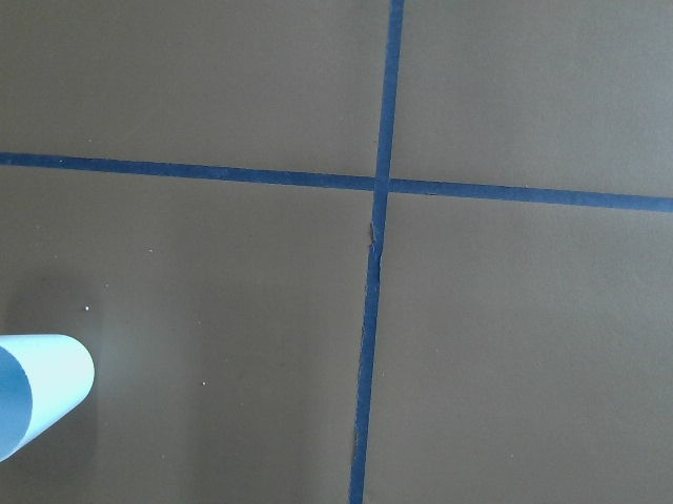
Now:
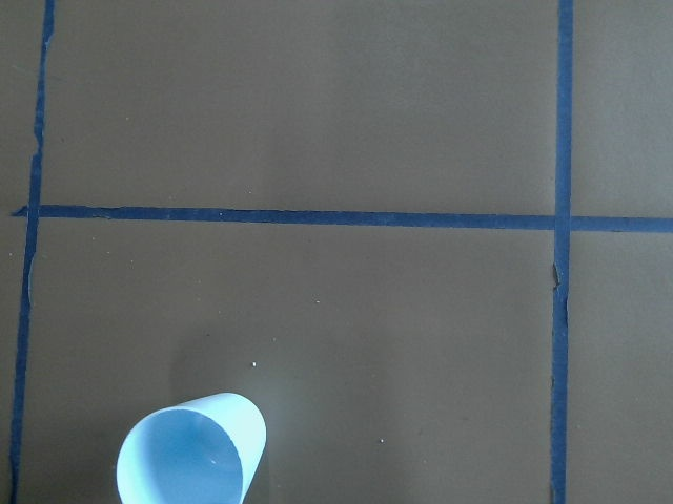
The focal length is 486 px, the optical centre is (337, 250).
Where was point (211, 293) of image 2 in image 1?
[49, 238]
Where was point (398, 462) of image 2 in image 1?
[218, 404]
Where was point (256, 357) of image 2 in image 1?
[88, 301]
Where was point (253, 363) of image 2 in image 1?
[86, 307]
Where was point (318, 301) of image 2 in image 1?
[150, 250]
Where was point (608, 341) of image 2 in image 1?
[415, 297]
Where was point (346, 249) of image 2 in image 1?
[180, 200]
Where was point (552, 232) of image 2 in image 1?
[372, 193]
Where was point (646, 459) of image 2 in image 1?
[442, 406]
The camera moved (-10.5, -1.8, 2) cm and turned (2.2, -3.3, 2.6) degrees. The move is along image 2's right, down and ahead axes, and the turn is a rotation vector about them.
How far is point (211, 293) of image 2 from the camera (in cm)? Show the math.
Same point in image 1: (49, 238)
Lens distortion: small
With the camera's turn undone = (49, 238) rotated by (-2.2, 3.3, -2.6) degrees = (86, 269)
Parallax in x = 86 − 211 = -125 px
Pixels from centre = 86 − 337 = -251 px
Depth = (focal length × move right − pixels from centre × move ahead) ÷ parallax = (486 × (-10.5) − (-251) × 2) ÷ (-125) = (-5103 − (-502)) ÷ (-125) = -4601 ÷ (-125) = 36.8 cm
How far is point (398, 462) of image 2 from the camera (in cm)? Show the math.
Same point in image 1: (218, 404)
Lens distortion: small
With the camera's turn undone = (218, 404) rotated by (-2.2, 3.3, -2.6) degrees = (253, 427)
Parallax in x = 253 − 398 = -145 px
Pixels from centre = 253 − 337 = -84 px
Depth = (focal length × move right − pixels from centre × move ahead) ÷ parallax = (486 × (-10.5) − (-84) × 2) ÷ (-145) = (-5103 − (-168)) ÷ (-145) = -4935 ÷ (-145) = 34.0 cm
